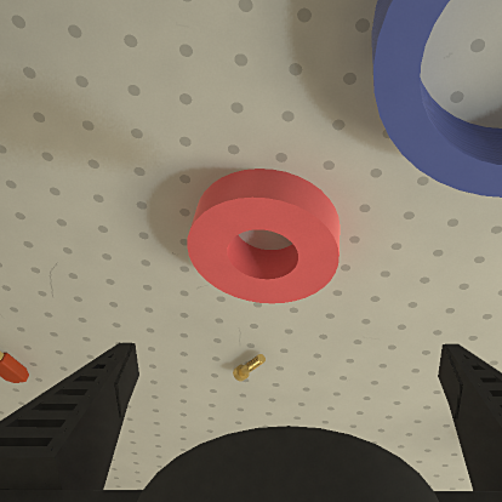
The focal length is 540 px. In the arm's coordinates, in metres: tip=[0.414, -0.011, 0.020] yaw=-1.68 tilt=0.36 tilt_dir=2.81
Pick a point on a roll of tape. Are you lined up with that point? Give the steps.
Roll of tape: pixel (264, 210)
Going straight down, the gripper lands at: (308, 159)
Offset right in the image ≈ -0.017 m
Offset up in the image ≈ -0.013 m
Image right, in the arm's axes = (cos(yaw), sin(yaw)) = (cos(-1.68), sin(-1.68)) = (-0.109, -0.994)
Image up, in the arm's axes = (-sin(yaw), cos(yaw)) = (0.994, -0.109)
Move = offset right * image right + offset up * image up = -0.017 * (-0.109, -0.994) + (-0.013) * (0.994, -0.109) = (-0.011, 0.018) m
New position = tip + move = (0.414, -0.011) + (-0.011, 0.018) = (0.403, 0.007) m
Length of the move = sqrt((-0.011)^2 + 0.018^2) = 0.021 m
Lined up (within 0.02 m)? 0.021 >= 0.02, so no
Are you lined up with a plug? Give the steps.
Plug: pixel (3, 364)
Going straight down, the gripper lands at: (308, 159)
Offset right in the image ≈ -0.193 m
Offset up in the image ≈ -0.170 m
Image right, in the arm's axes = (cos(yaw), sin(yaw)) = (cos(-1.68), sin(-1.68)) = (-0.109, -0.994)
Image up, in the arm's axes = (-sin(yaw), cos(yaw)) = (0.994, -0.109)
Move = offset right * image right + offset up * image up = -0.193 * (-0.109, -0.994) + (-0.170) * (0.994, -0.109) = (-0.148, 0.210) m
New position = tip + move = (0.414, -0.011) + (-0.148, 0.210) = (0.266, 0.199) m
Length of the move = sqrt((-0.148)^2 + 0.210^2) = 0.257 m
Lined up (within 0.02 m)? 0.257 >= 0.02, so no
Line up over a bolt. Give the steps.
Bolt: pixel (247, 368)
Going straight down, the gripper lands at: (308, 159)
Offset right in the image ≈ -0.032 m
Offset up in the image ≈ -0.153 m
Image right, in the arm's axes = (cos(yaw), sin(yaw)) = (cos(-1.68), sin(-1.68)) = (-0.109, -0.994)
Image up, in the arm's axes = (-sin(yaw), cos(yaw)) = (0.994, -0.109)
Move = offset right * image right + offset up * image up = -0.032 * (-0.109, -0.994) + (-0.153) * (0.994, -0.109) = (-0.149, 0.048) m
New position = tip + move = (0.414, -0.011) + (-0.149, 0.048) = (0.265, 0.037) m
Length of the move = sqrt((-0.149)^2 + 0.048^2) = 0.157 m
Lined up to begin with (within 0.02 m)? 0.157 >= 0.02, so no
